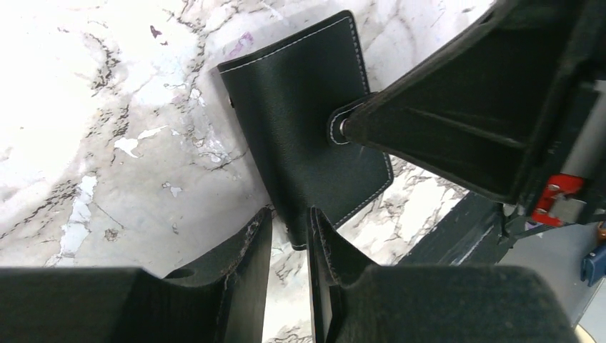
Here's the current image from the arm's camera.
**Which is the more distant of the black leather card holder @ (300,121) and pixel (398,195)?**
pixel (398,195)

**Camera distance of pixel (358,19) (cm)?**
17.4 cm

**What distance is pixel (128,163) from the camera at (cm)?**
12.7 cm

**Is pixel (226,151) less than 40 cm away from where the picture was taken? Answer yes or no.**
yes

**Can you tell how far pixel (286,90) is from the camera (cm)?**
14.2 cm

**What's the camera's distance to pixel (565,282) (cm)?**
54.5 cm

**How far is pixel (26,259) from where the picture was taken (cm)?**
11.5 cm

